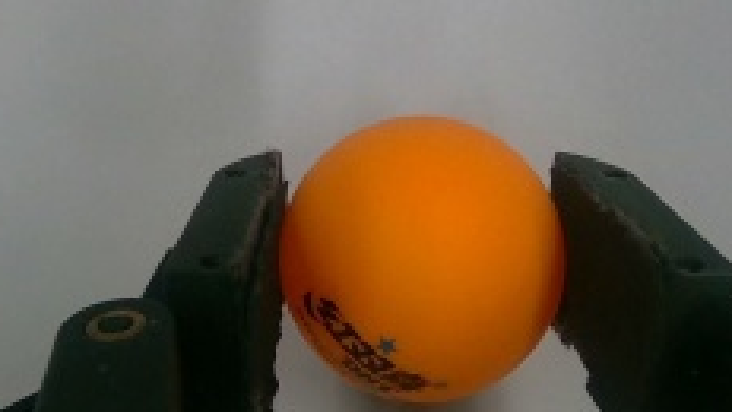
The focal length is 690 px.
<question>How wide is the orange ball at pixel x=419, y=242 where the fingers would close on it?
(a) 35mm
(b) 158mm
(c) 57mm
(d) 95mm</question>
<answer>(a) 35mm</answer>
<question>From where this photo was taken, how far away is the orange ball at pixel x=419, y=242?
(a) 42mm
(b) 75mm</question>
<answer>(b) 75mm</answer>
